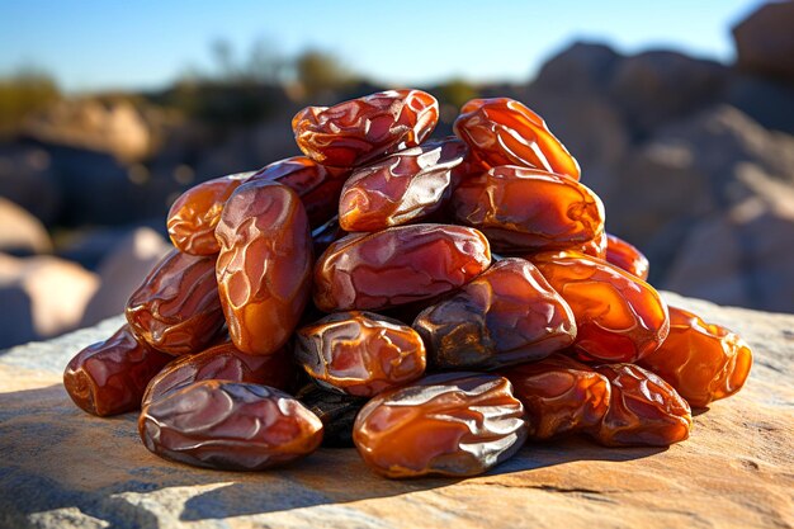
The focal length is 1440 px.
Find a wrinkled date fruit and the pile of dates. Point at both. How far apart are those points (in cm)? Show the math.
Wrinkled date fruit: at (230, 426), depth ≈ 32.9 cm
Pile of dates: at (403, 303), depth ≈ 35.4 cm
Offset across the image ≈ 4.8 cm
Depth offset = 35.4 - 32.9 = 2.5 cm
Total distance = √(offset across the image² + depth offset²) = √(4.8² + 2.5²) = 5.4 cm
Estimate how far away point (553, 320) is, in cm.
34.6
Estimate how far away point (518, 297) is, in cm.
34.6
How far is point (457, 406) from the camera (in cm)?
32.8
